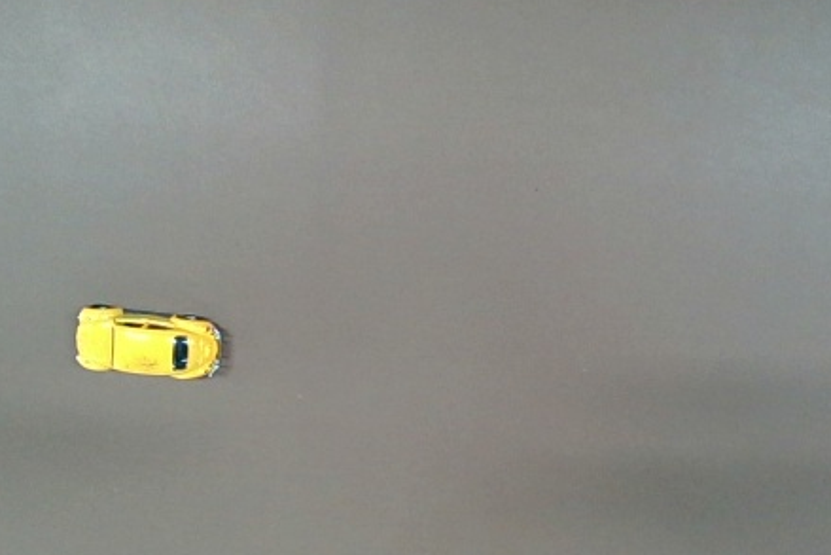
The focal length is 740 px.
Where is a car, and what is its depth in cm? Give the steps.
Pixel: (148, 343)
Endpoints: (74, 336), (221, 350)
Span in pixels = √((221 − 74)² + (350 − 336)²) = 148 px
Real span ≈ 10.7 cm
Depth = focal length × real span / span in pixels = 740 × 10.7 / 148 = 53.5 cm
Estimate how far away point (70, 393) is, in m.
0.57
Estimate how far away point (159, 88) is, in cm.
52.6
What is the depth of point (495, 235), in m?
0.54
